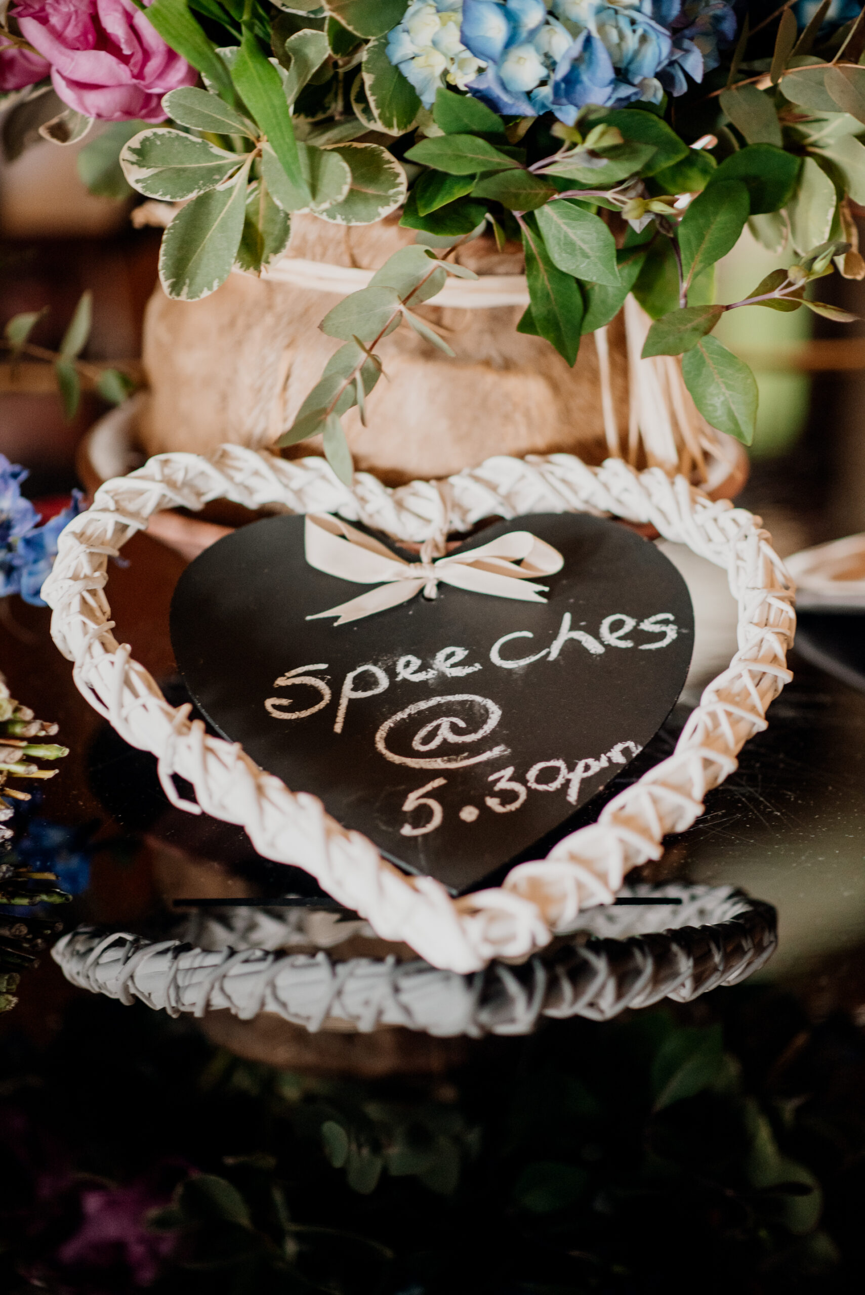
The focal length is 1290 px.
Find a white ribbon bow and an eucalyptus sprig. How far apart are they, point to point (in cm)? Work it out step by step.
White ribbon bow: at (426, 572), depth ~ 38.2 cm
Eucalyptus sprig: at (363, 343), depth ~ 37.4 cm
Difference in the image plane ~ 6.9 cm
Depth difference = 38.2 - 37.4 = 0.8 cm
Total distance = sqrt(difference in the image plane**2 + depth difference**2) = sqrt(6.9**2 + 0.8**2) = 6.9 cm
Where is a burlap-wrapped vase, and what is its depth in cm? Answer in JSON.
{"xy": [422, 389], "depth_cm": 42.2}
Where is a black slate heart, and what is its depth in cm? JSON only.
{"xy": [439, 688], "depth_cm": 35.3}
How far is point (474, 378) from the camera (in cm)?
42.2
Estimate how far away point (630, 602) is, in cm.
37.4
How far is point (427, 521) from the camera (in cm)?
41.1
